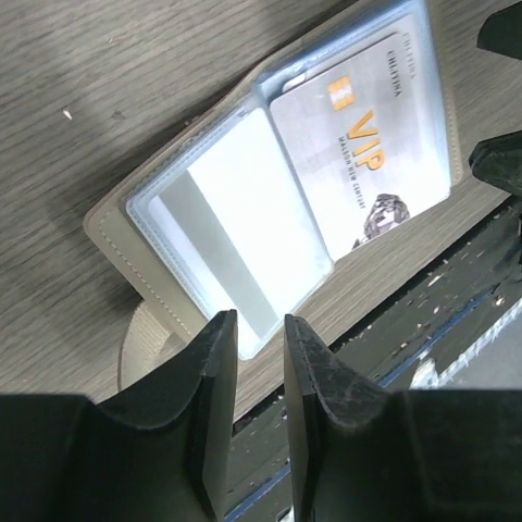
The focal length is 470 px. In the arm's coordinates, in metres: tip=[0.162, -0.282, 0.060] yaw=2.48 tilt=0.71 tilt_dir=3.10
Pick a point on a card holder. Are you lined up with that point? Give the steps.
Card holder: pixel (207, 228)
Going straight down, the gripper lands at: (200, 273)
Error right in the picture ≈ 0.004 m
Error up in the picture ≈ 0.017 m
Picture right, in the arm's axes = (cos(yaw), sin(yaw)) = (cos(2.48), sin(2.48)) = (-0.789, 0.614)
Picture up, in the arm's axes = (-sin(yaw), cos(yaw)) = (-0.614, -0.789)
Move = error right × picture right + error up × picture up = 0.004 × (-0.789, 0.614) + 0.017 × (-0.614, -0.789) = (-0.014, -0.011) m
Target = tip + move = (0.162, -0.282) + (-0.014, -0.011) = (0.148, -0.293) m
Length of the move = √((-0.014)² + (-0.011)²) = 0.018 m
Lined up (within 0.02 m)? 0.018 < 0.02, so yes
